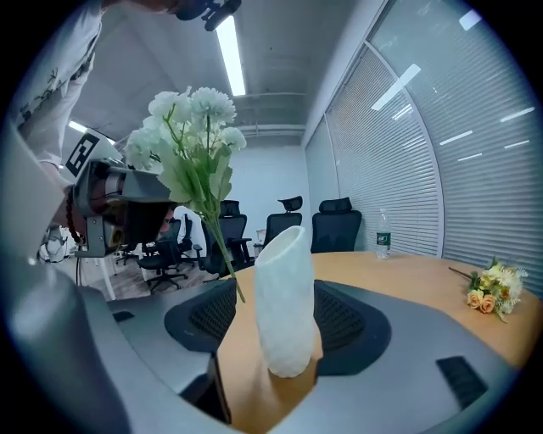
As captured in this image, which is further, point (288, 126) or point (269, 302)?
point (288, 126)

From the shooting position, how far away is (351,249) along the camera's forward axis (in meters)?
1.025

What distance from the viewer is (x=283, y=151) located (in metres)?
2.767

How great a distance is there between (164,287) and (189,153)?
2265 mm

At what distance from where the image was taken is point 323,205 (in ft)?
4.478

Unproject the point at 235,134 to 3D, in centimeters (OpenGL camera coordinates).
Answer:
(-5.5, 11.9, -16.5)

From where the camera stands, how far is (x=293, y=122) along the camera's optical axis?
2642 mm

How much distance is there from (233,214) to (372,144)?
1.516 meters

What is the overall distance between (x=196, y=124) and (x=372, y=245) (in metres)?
1.319

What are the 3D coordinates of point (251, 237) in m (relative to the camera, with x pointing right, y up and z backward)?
(-0.465, -0.471, -2.723)

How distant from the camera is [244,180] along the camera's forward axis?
9.053 feet

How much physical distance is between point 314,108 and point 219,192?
2530 mm

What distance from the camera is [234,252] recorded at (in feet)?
4.733

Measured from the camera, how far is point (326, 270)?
459mm

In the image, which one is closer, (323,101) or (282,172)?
(323,101)

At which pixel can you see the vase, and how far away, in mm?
(284, 288), 94 mm

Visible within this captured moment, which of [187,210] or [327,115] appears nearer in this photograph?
[327,115]

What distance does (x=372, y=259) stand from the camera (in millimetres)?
480
